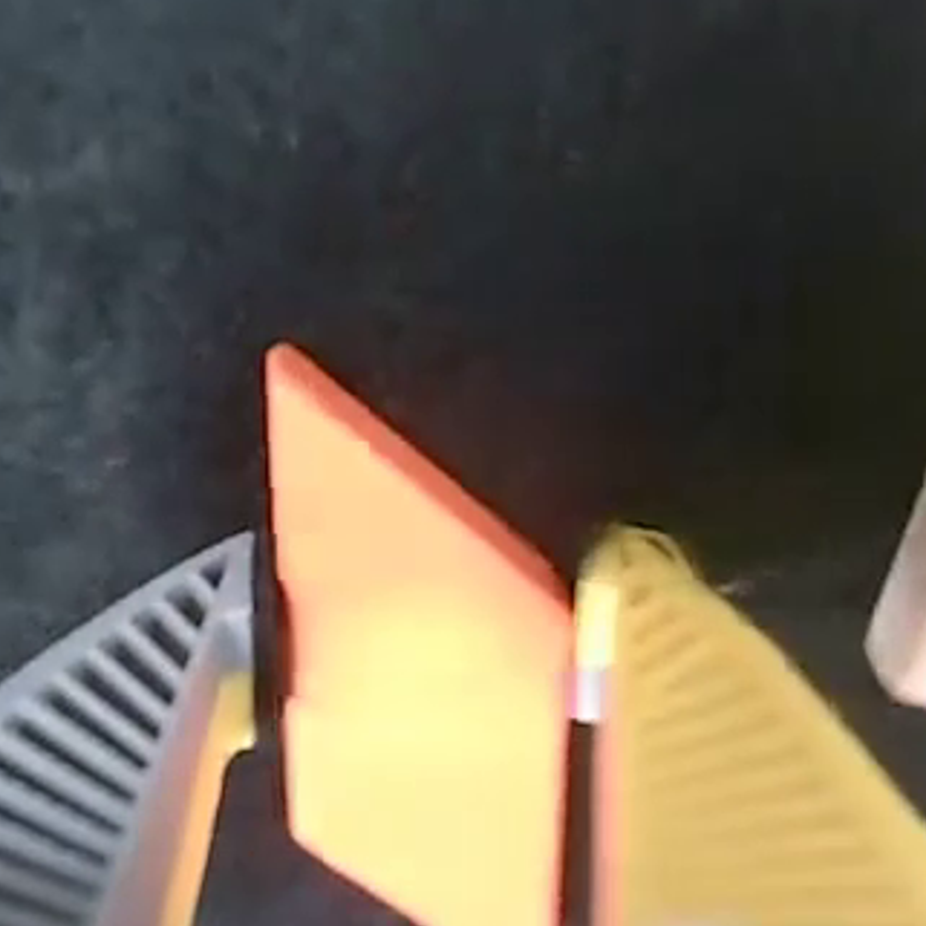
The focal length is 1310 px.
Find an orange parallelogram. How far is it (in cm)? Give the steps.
Location: (431, 633)
Edge pixels: (289, 680), (568, 664)
Size in the image = √((568 - 289)² + (680 - 664)²) = 279 px
Physical size ≈ 2.4 cm
Depth = focal length × physical size / size in the image = 1310 × 2.4 / 279 = 11.3 cm
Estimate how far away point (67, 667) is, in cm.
10.3
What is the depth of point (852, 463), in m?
0.112
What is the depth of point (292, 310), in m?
0.105
